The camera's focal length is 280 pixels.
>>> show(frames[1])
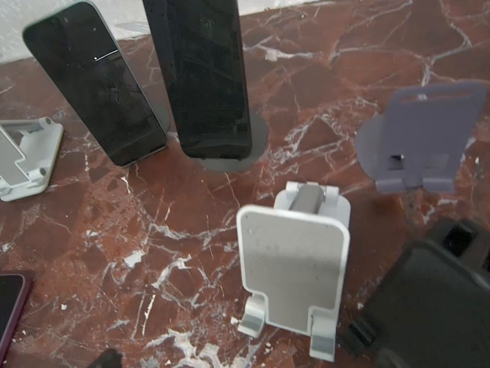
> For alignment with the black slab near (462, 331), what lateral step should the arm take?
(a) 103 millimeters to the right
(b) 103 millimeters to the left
a
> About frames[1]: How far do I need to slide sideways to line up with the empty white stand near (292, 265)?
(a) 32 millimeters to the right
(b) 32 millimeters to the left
a
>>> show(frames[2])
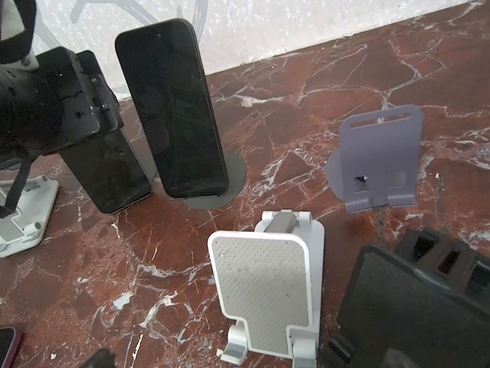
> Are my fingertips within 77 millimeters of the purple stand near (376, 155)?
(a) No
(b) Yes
a
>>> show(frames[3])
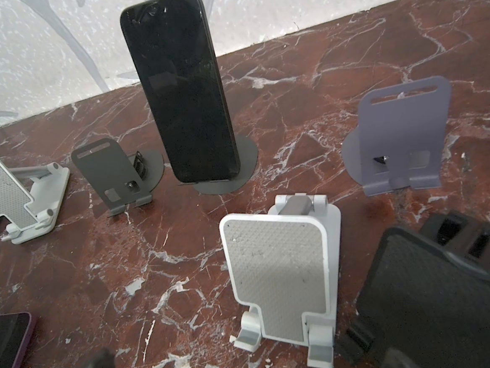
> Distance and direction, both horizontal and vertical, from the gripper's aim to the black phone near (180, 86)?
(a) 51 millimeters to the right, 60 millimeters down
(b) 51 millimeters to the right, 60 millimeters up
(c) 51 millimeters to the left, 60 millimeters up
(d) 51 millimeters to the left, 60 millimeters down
c
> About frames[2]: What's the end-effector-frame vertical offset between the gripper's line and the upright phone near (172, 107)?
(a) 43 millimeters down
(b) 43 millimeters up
b
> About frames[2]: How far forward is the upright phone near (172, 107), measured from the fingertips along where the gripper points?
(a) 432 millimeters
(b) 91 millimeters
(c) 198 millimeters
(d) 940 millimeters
c
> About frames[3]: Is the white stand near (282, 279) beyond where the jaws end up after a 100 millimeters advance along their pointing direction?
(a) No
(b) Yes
a
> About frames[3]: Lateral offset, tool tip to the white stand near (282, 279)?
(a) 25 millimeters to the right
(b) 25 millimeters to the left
a
